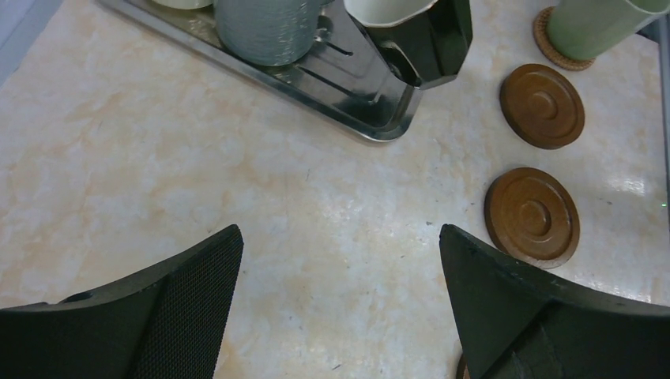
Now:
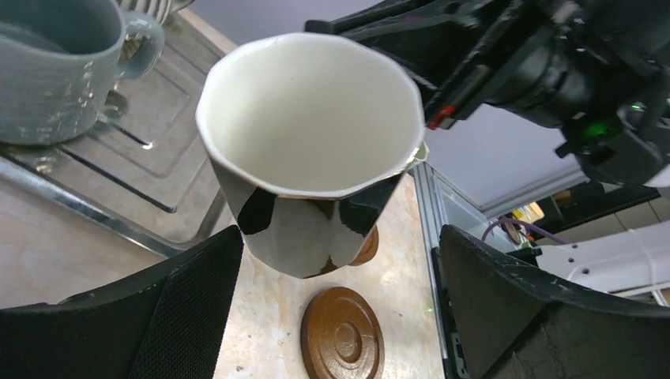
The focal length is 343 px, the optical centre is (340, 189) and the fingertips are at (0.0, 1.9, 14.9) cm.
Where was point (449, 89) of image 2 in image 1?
out of view
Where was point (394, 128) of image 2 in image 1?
out of view
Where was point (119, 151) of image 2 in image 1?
[331, 62]
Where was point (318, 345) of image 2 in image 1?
[502, 216]
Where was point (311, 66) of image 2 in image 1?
out of view
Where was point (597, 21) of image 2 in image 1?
out of view
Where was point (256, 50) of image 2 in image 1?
out of view
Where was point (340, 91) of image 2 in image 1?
out of view
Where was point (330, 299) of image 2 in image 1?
[517, 178]
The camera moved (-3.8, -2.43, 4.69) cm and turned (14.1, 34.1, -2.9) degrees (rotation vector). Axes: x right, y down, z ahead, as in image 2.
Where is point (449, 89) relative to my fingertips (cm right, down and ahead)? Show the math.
Match in image 1: out of view, so can't triangulate
Depth by eye ≈ 19.6 cm
Right of the camera = (x − centre x) × depth / focal length = (449 − 340) × 19.6 / 343 = 6.2 cm
Down from the camera = (y − centre y) × depth / focal length = (89 − 189) × 19.6 / 343 = -5.7 cm
From the fingertips = (right, down, depth) − fingertips = (6.2, -5.7, 19.6) − (0.0, 1.9, 14.9) = (6.2, -7.6, 4.7) cm
Between the fingers? no
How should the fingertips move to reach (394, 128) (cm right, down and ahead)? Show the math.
Match in image 1: out of view, so can't triangulate
Depth by eye ≈ 13.2 cm
Right of the camera = (x − centre x) × depth / focal length = (394 − 340) × 13.2 / 343 = 2.1 cm
Down from the camera = (y − centre y) × depth / focal length = (128 − 189) × 13.2 / 343 = -2.3 cm
From the fingertips = (right, down, depth) − fingertips = (2.1, -2.3, 13.2) − (0.0, 1.9, 14.9) = (2.1, -4.2, -1.7) cm
Between the fingers? no
